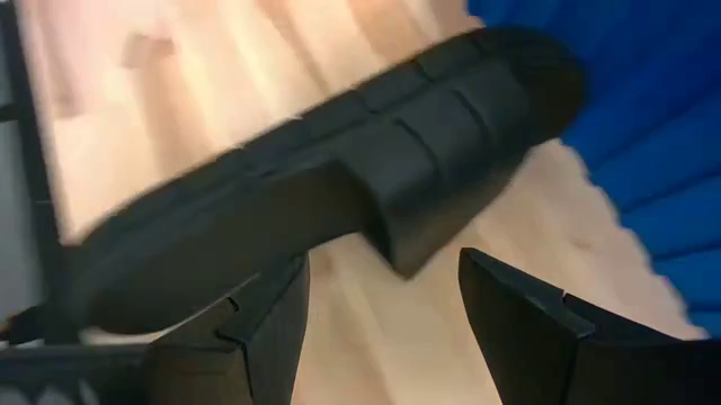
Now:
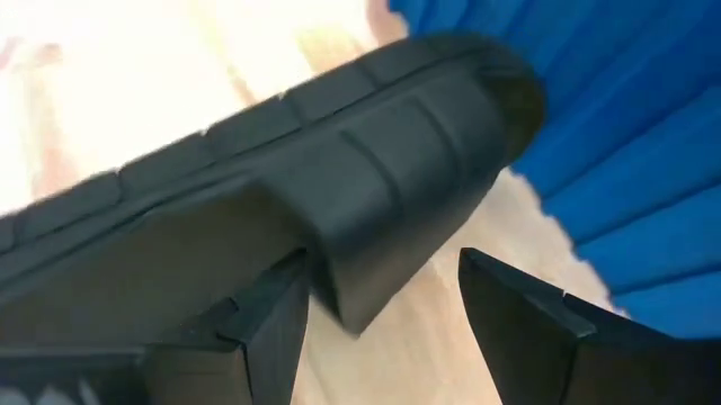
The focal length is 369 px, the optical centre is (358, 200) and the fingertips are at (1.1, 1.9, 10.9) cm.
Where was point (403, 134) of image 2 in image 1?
[448, 120]
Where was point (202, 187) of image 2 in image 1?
[295, 161]
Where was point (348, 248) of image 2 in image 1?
[400, 210]
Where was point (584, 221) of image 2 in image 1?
[627, 190]
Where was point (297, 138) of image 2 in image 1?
[362, 125]
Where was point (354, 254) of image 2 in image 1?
[405, 214]
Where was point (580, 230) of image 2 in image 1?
[624, 198]
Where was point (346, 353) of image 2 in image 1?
[395, 293]
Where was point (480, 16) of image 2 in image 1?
[527, 12]
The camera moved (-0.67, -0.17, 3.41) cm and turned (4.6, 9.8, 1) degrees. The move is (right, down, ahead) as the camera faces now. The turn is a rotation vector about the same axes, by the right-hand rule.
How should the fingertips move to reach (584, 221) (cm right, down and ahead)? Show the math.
Match in image 1: (627, 190)
Lens distortion: small
Corrected for the turn = (627, 190) rotated by (-4.6, -9.8, -1) degrees = (540, 216)
Disparity in x = 540 - 584 = -44 px
Pixels from centre = 540 - 358 = 182 px
Depth = (focal length * move right - pixels from centre * move ahead) / disparity = (369 * (-0.67) - 182 * 3.41) / (-44) = (-247.23 - 620.62) / (-44) = -867.85 / (-44) = 19.7 cm
Right of the camera = (x - centre x) * depth / focal length = (584 - 358) * 19.7 / 369 = 12.1 cm
Down from the camera = (y - centre y) * depth / focal length = (221 - 200) * 19.7 / 369 = 1.1 cm
From the fingertips = (right, down, depth) - fingertips = (12.1, 1.1, 19.7) - (1.1, 1.9, 10.9) = (11.0, -0.8, 8.8) cm
Would closing now pinch that exact spot? no
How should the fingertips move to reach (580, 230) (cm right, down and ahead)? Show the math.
Match in image 1: (624, 198)
Lens distortion: small
Corrected for the turn = (624, 198) rotated by (-4.6, -9.8, -1) degrees = (538, 223)
Disparity in x = 538 - 580 = -42 px
Pixels from centre = 538 - 358 = 180 px
Depth = (focal length * move right - pixels from centre * move ahead) / disparity = (369 * (-0.67) - 180 * 3.41) / (-42) = (-247.23 - 613.8) / (-42) = -861.03 / (-42) = 20.5 cm
Right of the camera ~ 12.5 cm
Down from the camera ~ 1.7 cm
From the fingertips = (right, down, depth) - fingertips = (12.5, 1.7, 20.5) - (1.1, 1.9, 10.9) = (11.4, -0.2, 9.6) cm
Would closing now pinch that exact spot? no
